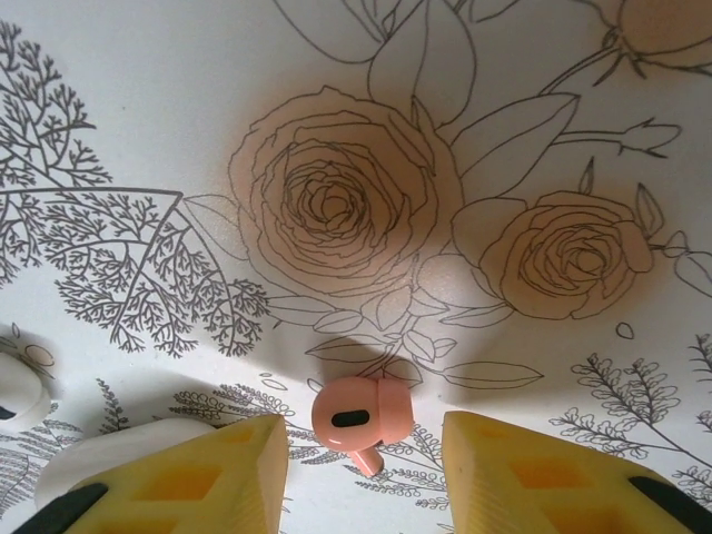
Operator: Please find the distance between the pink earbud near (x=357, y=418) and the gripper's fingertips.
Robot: 0.4 centimeters
